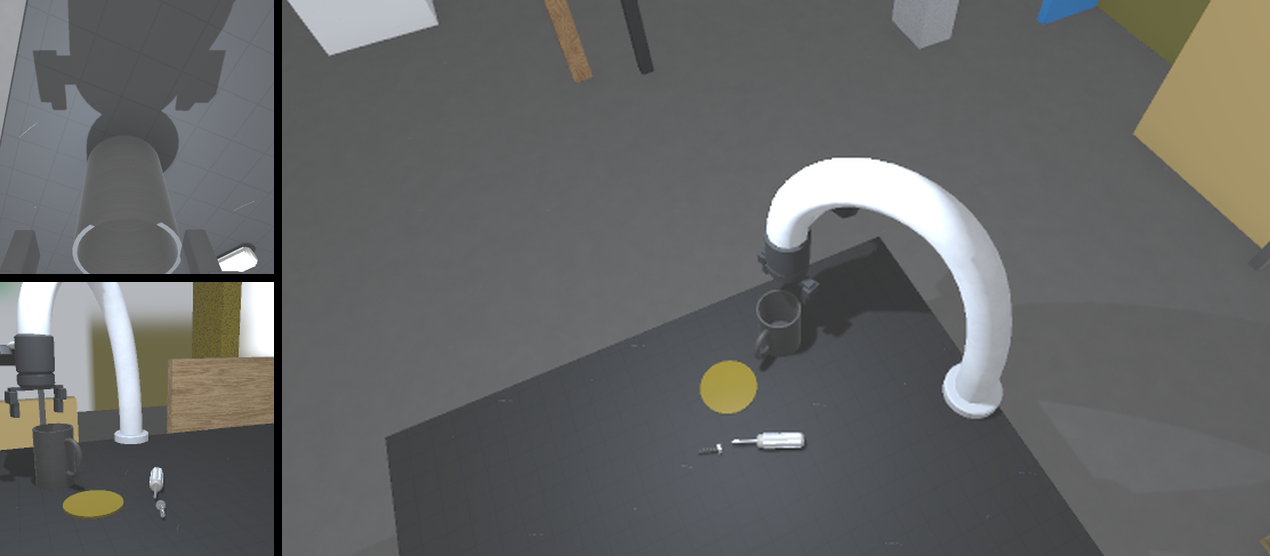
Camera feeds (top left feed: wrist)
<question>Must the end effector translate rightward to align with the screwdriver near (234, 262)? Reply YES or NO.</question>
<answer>YES</answer>
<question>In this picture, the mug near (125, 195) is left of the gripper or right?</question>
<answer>right</answer>
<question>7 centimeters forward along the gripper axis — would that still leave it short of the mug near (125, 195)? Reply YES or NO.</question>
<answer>NO</answer>
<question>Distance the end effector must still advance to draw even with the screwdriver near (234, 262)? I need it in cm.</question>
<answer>10.2 centimeters</answer>
